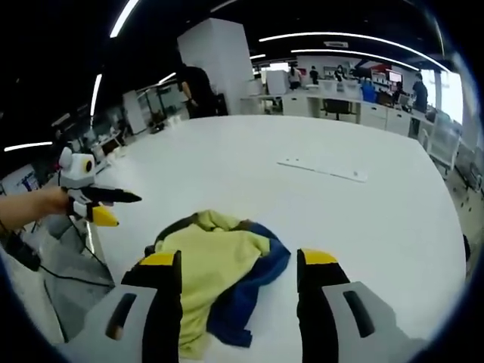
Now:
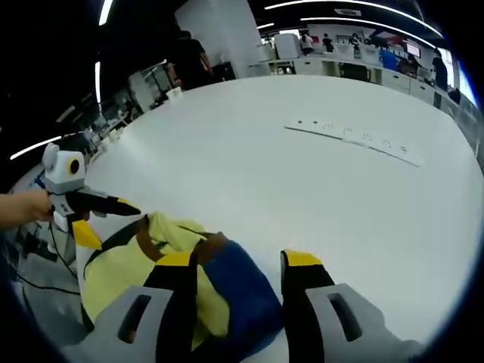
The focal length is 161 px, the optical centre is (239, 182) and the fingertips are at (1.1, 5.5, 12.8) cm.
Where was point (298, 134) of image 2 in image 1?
[286, 169]
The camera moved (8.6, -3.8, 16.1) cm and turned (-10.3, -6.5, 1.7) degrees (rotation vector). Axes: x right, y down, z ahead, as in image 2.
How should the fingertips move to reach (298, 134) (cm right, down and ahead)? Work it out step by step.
In image 1: (286, 169)
Lens distortion: too large to triangulate
Depth: about 28.1 cm
Right of the camera: about 11.3 cm
Down from the camera: about -9.1 cm
Offset = (right, down, depth) - fingertips = (11.3, -9.1, 28.1) - (1.1, 5.5, 12.8) = (10.2, -14.6, 15.3) cm
Would the fingertips close on that exact spot? no
